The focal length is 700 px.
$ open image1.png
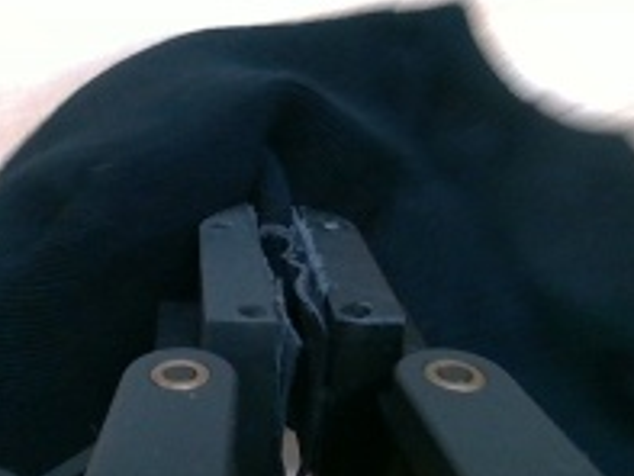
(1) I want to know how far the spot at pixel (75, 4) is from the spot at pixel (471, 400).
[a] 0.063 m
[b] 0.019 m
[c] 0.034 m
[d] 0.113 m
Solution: [d] 0.113 m
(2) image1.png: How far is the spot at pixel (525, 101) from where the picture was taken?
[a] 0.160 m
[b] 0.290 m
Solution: [a] 0.160 m
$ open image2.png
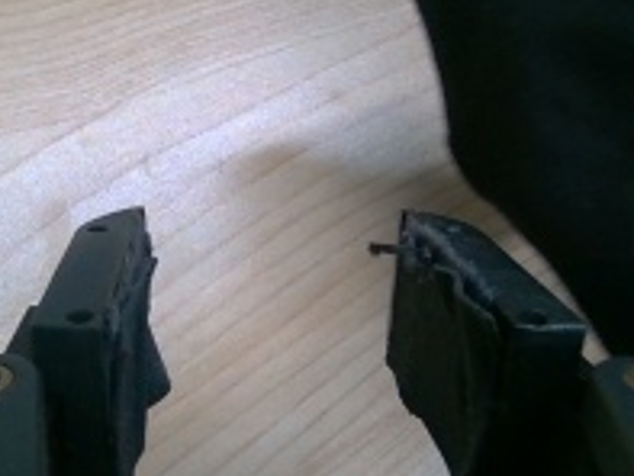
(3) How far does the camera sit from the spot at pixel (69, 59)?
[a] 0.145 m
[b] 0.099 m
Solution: [a] 0.145 m
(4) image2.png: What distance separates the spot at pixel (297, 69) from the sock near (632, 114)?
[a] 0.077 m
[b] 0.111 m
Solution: [a] 0.077 m
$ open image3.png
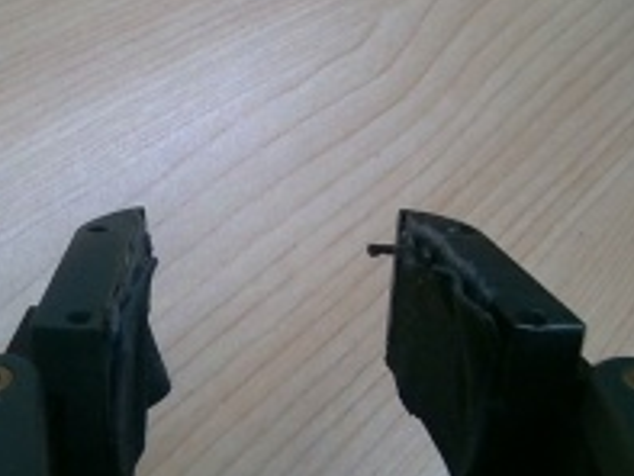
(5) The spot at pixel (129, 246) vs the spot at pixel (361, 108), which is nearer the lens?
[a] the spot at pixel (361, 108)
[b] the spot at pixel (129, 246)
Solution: [b] the spot at pixel (129, 246)
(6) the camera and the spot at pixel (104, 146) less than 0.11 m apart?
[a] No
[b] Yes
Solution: [a] No
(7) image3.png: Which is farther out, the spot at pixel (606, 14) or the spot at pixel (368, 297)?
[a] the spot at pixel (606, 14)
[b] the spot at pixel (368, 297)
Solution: [a] the spot at pixel (606, 14)
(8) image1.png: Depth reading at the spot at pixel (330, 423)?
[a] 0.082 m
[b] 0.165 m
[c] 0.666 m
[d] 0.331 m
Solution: [a] 0.082 m
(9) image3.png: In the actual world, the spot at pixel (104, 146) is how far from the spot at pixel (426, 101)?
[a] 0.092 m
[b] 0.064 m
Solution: [a] 0.092 m
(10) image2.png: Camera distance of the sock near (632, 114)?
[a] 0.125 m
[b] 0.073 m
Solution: [a] 0.125 m
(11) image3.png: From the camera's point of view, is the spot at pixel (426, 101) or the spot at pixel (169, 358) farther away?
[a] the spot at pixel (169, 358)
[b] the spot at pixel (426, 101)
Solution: [b] the spot at pixel (426, 101)
